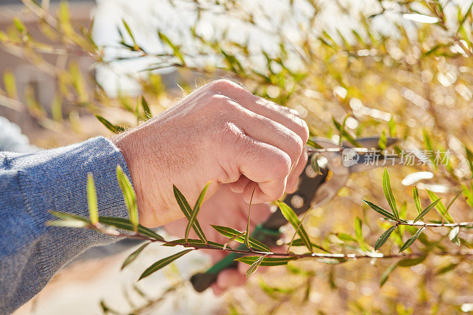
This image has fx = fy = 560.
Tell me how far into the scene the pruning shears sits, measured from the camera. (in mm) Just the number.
466
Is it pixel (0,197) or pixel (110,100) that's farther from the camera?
pixel (110,100)
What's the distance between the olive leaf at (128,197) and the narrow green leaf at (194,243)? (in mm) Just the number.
51
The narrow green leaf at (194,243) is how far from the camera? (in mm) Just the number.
314
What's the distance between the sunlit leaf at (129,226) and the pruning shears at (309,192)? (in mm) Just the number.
211
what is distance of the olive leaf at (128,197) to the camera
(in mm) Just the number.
284
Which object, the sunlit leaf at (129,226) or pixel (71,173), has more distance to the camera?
pixel (71,173)
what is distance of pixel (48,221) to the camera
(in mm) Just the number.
321
